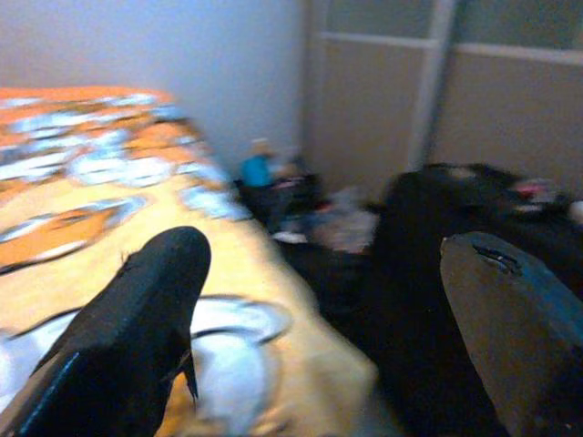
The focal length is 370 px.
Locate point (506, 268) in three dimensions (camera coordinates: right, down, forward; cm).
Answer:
(4.3, 1.0, 7.6)

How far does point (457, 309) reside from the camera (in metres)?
0.091

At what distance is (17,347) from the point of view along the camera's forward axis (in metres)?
0.323

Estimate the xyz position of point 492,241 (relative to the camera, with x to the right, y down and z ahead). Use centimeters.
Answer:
(4.6, 0.5, 8.7)

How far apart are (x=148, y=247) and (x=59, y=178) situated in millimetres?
629

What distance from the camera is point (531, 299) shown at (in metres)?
0.066

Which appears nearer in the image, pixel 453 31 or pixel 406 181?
pixel 406 181

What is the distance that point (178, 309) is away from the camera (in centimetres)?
8.0

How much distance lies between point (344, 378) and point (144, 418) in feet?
1.309

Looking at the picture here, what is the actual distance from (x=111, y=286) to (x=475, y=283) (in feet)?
0.250

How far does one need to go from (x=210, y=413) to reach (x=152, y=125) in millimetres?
732

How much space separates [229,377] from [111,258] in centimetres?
19.8

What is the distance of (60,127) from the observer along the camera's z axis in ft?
2.782

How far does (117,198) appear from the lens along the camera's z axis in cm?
54.9

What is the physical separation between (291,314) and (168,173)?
0.370 m

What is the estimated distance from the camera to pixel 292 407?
0.370 metres

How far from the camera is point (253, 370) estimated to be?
1.170ft

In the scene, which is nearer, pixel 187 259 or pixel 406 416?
pixel 187 259

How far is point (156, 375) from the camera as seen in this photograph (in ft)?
0.229

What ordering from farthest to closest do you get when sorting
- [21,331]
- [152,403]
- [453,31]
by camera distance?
[453,31]
[21,331]
[152,403]

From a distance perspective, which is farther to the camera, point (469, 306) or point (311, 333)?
point (311, 333)

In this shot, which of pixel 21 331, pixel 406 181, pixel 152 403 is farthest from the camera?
pixel 406 181

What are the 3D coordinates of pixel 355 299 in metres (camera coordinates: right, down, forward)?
(0.158, 0.208, 0.975)
